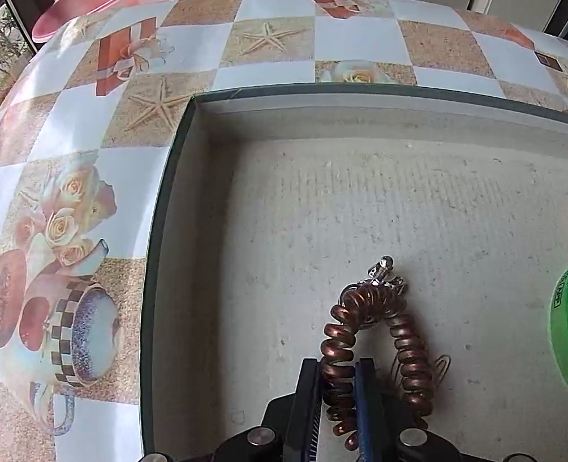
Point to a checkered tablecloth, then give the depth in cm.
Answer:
(70, 209), 16.6 cm

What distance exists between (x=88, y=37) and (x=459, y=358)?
365 millimetres

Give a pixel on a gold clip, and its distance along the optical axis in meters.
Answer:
(440,365), 0.118 meters

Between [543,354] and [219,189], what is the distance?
167 millimetres

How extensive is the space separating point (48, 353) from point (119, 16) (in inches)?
11.46

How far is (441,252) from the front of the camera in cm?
14.0

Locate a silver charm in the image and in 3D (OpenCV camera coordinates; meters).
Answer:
(384,273), at (0.040, 0.017, 0.135)

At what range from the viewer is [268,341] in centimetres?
13.1

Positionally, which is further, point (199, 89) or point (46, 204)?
point (199, 89)

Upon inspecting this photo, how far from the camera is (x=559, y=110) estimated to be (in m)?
0.186

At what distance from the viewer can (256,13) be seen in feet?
0.803

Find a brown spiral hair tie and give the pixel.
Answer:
(375, 339)

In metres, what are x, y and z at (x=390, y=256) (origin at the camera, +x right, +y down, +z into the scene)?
(0.044, 0.010, 0.139)

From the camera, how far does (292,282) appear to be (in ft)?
0.461

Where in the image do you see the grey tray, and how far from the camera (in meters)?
(448, 187), 0.155 meters

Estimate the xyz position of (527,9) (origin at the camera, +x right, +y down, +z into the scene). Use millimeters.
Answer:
(799, -843, 832)

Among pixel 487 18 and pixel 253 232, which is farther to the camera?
pixel 487 18

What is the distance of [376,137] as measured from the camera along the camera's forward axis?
0.559ft

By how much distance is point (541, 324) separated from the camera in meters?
0.120

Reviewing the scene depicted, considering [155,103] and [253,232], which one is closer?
[253,232]

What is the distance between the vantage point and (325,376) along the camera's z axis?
106 mm

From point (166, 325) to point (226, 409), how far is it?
4.0cm
